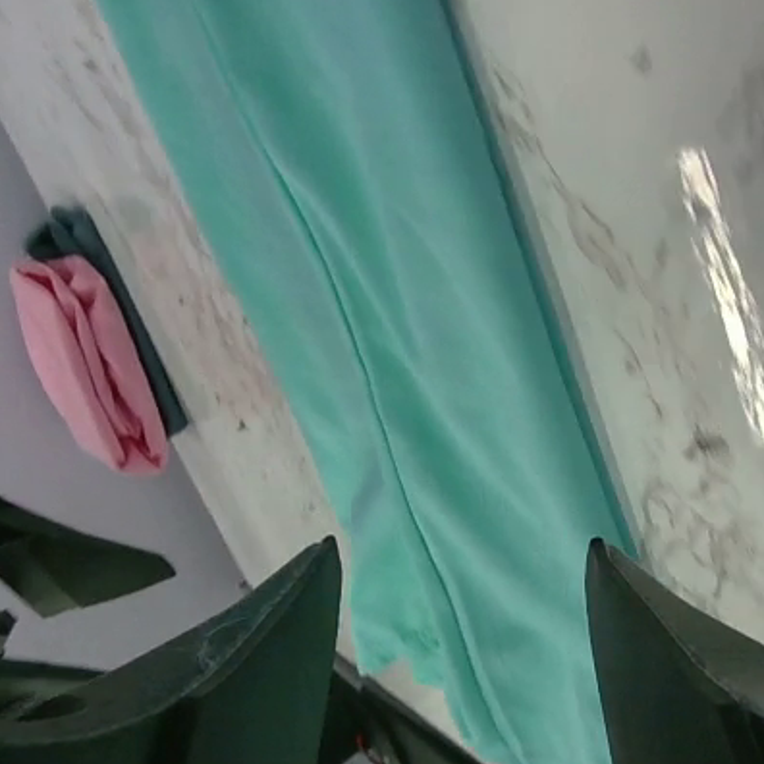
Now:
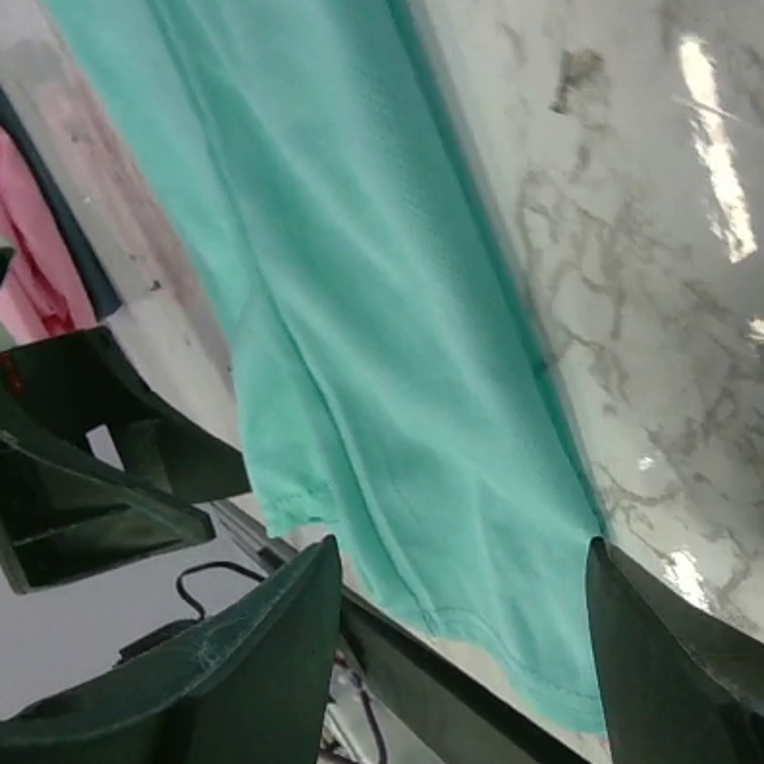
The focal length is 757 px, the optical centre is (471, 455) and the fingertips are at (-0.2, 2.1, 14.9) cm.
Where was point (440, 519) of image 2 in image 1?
[536, 685]
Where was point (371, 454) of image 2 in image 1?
[477, 629]
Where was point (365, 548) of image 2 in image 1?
[467, 701]
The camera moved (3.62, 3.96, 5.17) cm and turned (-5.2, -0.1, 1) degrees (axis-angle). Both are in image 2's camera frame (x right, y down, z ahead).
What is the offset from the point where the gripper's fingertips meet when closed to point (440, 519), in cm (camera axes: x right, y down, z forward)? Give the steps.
Same point in image 1: (536, 685)
Lens distortion: small
With the camera's turn undone = (536, 685) rotated by (5.2, 0.1, -1) degrees = (539, 611)
Shift in x = 539 - 440 = 99 px
Pixels from centre = 539 - 471 = 68 px
Depth = (focal length * move right - pixels from centre * move ahead) / shift = (757 * 3.62 - 68 * 5.17) / 99 = (2740.34 - 351.56) / 99 = 2388.78 / 99 = 24.1 cm
Right of the camera = (x - centre x) * depth / focal length = (440 - 471) * 24.1 / 757 = -1.0 cm
Down from the camera = (y - centre y) * depth / focal length = (519 - 455) * 24.1 / 757 = 2.0 cm
From the fingertips = (right, down, depth) - fingertips = (-1.0, 2.0, 24.1) - (-0.2, 2.1, 14.9) = (-0.8, -0.1, 9.2) cm
Between the fingers? no
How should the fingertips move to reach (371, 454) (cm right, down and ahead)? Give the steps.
Same point in image 1: (477, 629)
Lens distortion: small
With the camera's turn undone = (477, 629) rotated by (5.2, 0.1, -1) degrees = (481, 558)
Shift in x = 481 - 371 = 110 px
Pixels from centre = 481 - 471 = 10 px
Depth = (focal length * move right - pixels from centre * move ahead) / shift = (757 * 3.62 - 10 * 5.17) / 110 = (2740.34 - 51.7) / 110 = 2688.64 / 110 = 24.4 cm
Right of the camera = (x - centre x) * depth / focal length = (371 - 471) * 24.4 / 757 = -3.2 cm
Down from the camera = (y - centre y) * depth / focal length = (454 - 455) * 24.4 / 757 = 0.0 cm
From the fingertips = (right, down, depth) - fingertips = (-3.2, 0.0, 24.4) - (-0.2, 2.1, 14.9) = (-3.0, -2.1, 9.5) cm
Between the fingers? no
